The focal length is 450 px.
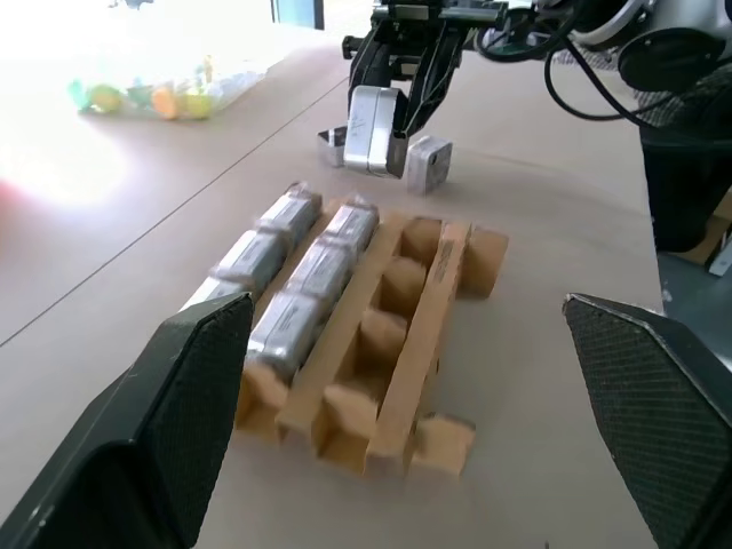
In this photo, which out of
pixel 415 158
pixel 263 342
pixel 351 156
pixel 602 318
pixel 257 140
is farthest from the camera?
pixel 257 140

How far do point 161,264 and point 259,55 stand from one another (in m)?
0.36

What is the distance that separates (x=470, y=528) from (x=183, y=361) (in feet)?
0.59

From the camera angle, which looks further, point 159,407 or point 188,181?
point 188,181

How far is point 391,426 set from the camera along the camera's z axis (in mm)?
199

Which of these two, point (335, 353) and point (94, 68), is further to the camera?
point (94, 68)

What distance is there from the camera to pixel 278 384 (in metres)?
0.21

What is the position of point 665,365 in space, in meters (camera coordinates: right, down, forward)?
(0.046, 0.014, 0.069)

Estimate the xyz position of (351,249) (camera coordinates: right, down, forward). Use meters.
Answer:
(-0.008, -0.016, 0.270)

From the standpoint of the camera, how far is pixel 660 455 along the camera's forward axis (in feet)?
0.23

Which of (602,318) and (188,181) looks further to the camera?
(188,181)

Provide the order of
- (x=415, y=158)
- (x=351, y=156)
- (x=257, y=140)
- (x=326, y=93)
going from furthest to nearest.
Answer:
(x=326, y=93) → (x=257, y=140) → (x=415, y=158) → (x=351, y=156)

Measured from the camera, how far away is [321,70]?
61.6cm

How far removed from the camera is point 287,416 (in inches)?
7.99

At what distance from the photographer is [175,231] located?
13.74 inches

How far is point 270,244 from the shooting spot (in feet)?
0.89

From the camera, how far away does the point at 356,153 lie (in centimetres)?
30.6

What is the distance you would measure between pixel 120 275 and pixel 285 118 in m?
0.28

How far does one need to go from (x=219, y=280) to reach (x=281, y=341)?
60mm

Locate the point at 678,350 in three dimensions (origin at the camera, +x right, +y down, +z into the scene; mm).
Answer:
(49, 12, 70)

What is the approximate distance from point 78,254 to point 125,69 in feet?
0.80

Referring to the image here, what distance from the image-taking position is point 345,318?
0.24m

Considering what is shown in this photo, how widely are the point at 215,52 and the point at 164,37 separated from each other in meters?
0.07
